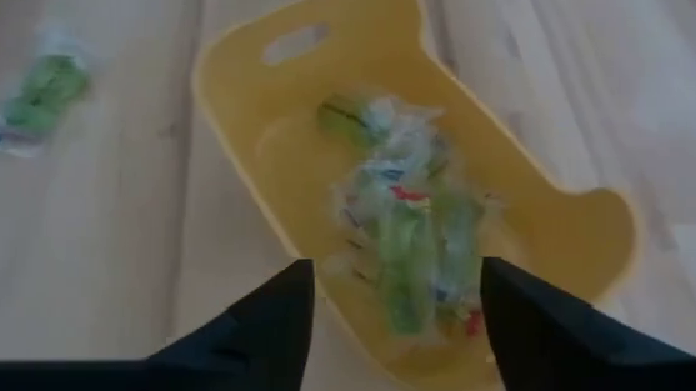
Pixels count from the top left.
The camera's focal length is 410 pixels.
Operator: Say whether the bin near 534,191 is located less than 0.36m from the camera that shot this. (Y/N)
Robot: Y.
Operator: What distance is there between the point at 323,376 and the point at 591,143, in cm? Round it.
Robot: 18cm.
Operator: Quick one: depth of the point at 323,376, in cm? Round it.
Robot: 16cm.
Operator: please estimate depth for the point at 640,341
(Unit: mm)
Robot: 60mm.
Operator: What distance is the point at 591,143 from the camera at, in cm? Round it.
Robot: 22cm.
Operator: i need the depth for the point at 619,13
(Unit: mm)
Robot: 263mm.
